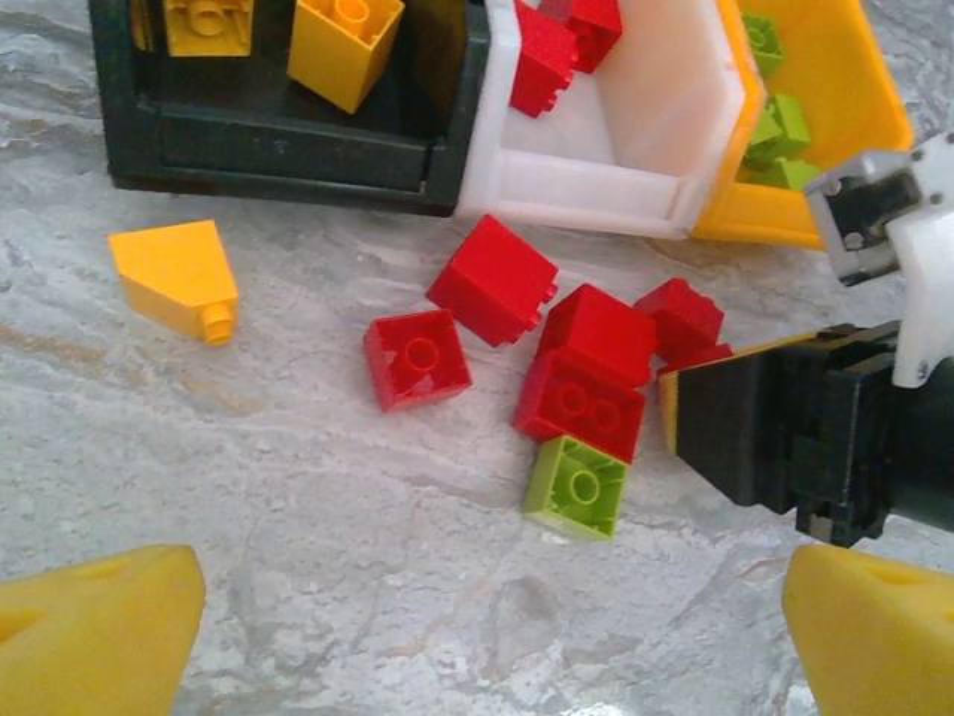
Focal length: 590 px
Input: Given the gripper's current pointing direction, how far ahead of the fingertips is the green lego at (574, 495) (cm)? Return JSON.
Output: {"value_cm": 11.1}
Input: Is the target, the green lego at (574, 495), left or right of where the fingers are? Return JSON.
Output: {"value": "right"}
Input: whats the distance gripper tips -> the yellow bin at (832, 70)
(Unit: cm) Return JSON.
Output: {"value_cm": 36.9}
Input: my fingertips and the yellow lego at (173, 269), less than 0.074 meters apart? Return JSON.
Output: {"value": false}
